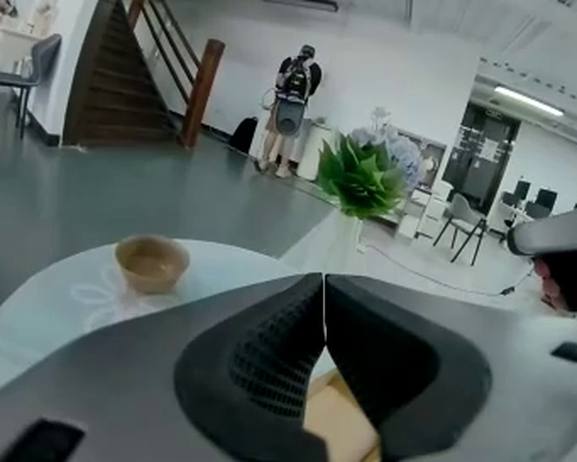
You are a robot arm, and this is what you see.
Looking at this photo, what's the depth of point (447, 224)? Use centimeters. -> 299.6
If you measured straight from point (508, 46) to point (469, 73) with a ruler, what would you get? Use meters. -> 0.666
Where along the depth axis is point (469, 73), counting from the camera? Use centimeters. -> 233.9
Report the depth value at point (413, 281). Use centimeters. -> 219.7
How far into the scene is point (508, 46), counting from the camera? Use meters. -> 1.937
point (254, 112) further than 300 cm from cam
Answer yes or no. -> Yes
